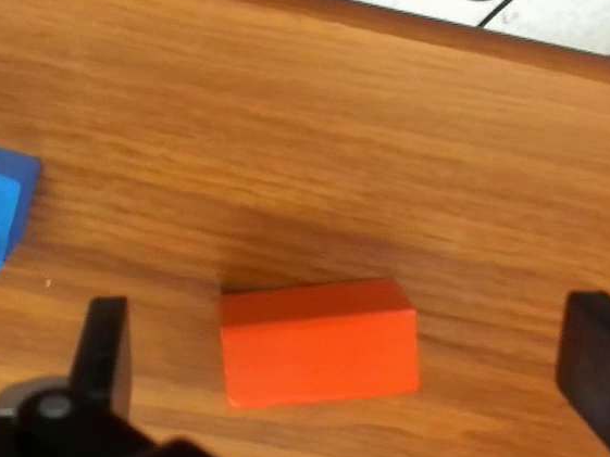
which one closer to camera, pixel x=208, y=391 or pixel x=408, y=316? pixel x=408, y=316
camera to pixel x=551, y=237 distance pls
Answer in cm. 27.1 centimetres
What depth would a depth sensor at the camera report for pixel x=160, y=173 (cm)? 25.5 centimetres
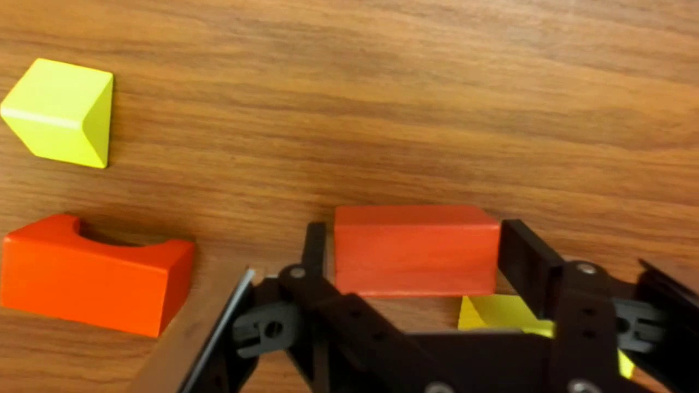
which one closer to camera, pixel x=217, y=265 or pixel x=351, y=348? pixel x=351, y=348
camera to pixel x=308, y=373 distance pls
Answer in cm. 10.8 centimetres
What depth would a depth sensor at the camera report for pixel x=148, y=191 (cm)? 16.9 centimetres
